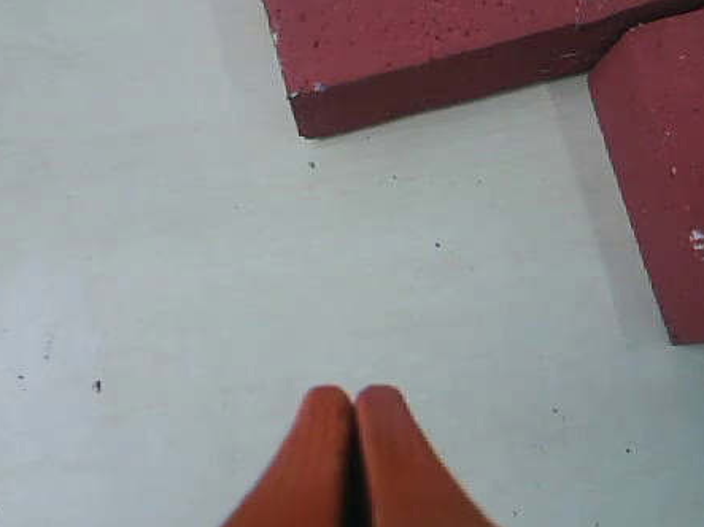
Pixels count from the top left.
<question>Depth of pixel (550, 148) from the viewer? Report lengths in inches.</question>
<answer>approx. 13.1 in</answer>
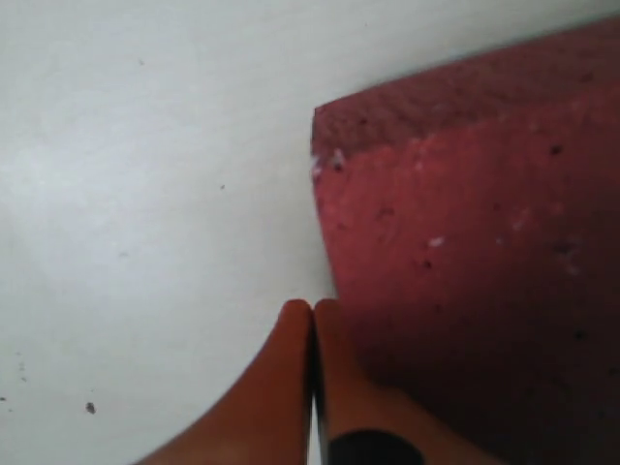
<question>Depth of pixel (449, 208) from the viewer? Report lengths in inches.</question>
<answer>approx. 2.8 in</answer>
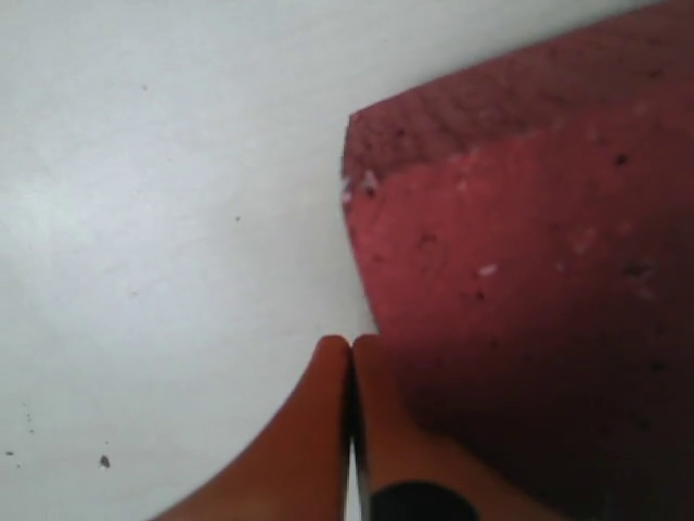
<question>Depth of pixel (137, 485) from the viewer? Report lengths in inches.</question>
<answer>approx. 6.4 in</answer>
